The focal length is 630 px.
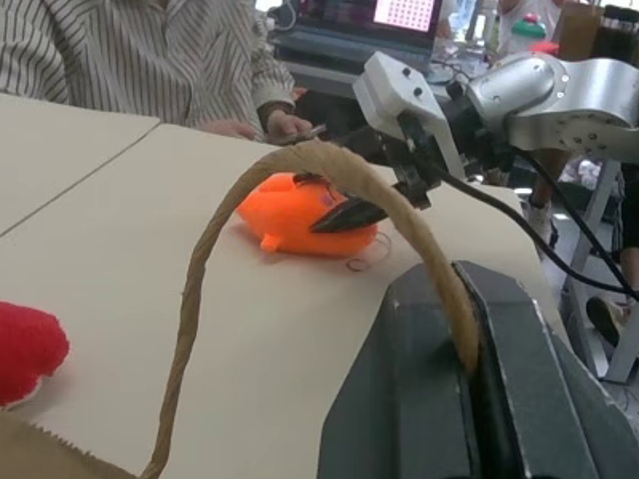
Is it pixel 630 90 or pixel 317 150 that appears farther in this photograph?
pixel 630 90

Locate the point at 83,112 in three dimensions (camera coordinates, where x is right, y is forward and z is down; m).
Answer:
(-0.319, 0.882, -0.173)

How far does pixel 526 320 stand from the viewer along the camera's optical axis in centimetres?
7.2

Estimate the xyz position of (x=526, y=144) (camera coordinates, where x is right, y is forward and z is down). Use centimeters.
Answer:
(14.8, 44.0, -6.8)

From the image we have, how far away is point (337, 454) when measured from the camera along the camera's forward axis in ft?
0.206

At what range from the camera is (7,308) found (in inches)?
13.31

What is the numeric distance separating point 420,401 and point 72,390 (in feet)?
1.083

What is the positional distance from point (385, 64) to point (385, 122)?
0.038 meters

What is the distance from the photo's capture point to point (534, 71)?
426 mm

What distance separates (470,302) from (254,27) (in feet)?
3.419

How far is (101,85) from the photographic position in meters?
0.942

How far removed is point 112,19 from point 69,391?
711 mm

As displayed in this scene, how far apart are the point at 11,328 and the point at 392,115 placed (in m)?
0.245

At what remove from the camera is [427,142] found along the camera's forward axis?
408mm

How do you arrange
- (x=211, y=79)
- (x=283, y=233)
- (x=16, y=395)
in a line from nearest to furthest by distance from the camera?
(x=16, y=395) < (x=283, y=233) < (x=211, y=79)

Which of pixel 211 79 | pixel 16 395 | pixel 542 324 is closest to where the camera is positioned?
pixel 542 324

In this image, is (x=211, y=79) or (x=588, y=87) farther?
(x=211, y=79)

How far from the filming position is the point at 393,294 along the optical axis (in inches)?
3.09

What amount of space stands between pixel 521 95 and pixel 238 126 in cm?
62.5

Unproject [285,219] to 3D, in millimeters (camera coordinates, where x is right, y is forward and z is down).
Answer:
(-26, 490, -16)

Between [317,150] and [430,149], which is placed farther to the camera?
[430,149]

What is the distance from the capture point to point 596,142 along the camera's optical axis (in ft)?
1.384

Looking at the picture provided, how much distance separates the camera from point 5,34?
86.7 centimetres
